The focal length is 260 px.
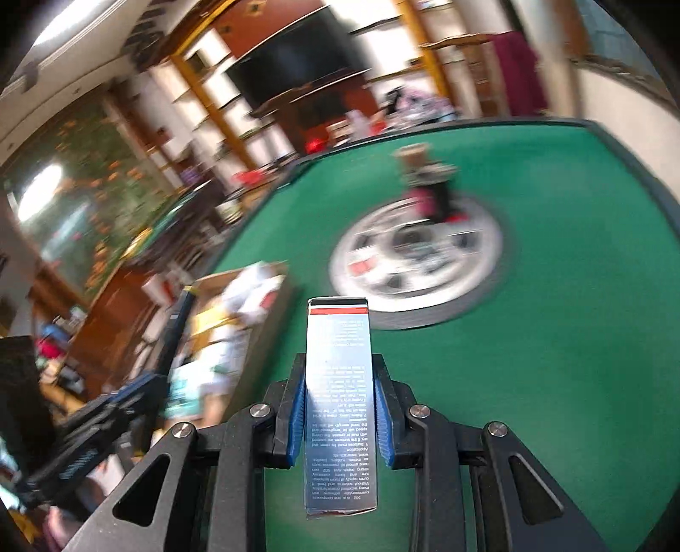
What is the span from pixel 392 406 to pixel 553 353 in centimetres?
15.5

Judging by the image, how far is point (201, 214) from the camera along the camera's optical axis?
5.202ft

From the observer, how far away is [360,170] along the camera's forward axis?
0.483 meters

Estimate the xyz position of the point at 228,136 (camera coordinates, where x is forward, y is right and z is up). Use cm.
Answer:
(228.9, -115.9, 169.7)

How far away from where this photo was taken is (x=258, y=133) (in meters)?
2.295

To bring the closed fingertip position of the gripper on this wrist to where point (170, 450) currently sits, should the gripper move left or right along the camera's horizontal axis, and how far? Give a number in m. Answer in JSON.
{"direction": "left", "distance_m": 0.052}

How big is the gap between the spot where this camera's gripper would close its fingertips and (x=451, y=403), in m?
0.098

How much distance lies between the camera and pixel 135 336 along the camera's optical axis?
1347 mm

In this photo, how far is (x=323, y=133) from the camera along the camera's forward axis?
6.825 feet

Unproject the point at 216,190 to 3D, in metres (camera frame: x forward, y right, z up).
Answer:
(1.668, -0.871, 0.759)

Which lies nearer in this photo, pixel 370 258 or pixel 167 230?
pixel 370 258

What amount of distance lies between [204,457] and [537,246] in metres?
0.299

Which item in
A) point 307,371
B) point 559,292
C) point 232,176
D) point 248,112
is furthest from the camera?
point 232,176

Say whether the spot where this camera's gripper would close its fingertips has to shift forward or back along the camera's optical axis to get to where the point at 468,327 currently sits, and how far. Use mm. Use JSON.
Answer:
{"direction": "forward", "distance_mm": 65}

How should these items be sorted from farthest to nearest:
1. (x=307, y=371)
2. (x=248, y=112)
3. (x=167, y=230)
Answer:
1. (x=248, y=112)
2. (x=167, y=230)
3. (x=307, y=371)

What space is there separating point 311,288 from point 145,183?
3252 mm

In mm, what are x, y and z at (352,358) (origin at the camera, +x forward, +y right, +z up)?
(114, 8, -29)

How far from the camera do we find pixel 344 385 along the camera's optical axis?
0.107 metres

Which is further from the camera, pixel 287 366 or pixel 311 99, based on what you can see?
pixel 311 99

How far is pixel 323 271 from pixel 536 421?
10.88 inches

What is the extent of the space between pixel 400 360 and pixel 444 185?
0.621 ft

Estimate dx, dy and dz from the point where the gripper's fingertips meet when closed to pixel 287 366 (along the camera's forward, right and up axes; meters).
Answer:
(0.124, -0.050, -0.037)

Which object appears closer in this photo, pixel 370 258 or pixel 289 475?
pixel 289 475

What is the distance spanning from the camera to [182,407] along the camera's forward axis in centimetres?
23.8

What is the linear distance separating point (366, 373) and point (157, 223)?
7.978 ft

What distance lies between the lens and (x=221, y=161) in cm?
260.2

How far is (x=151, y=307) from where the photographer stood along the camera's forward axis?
7.854 ft
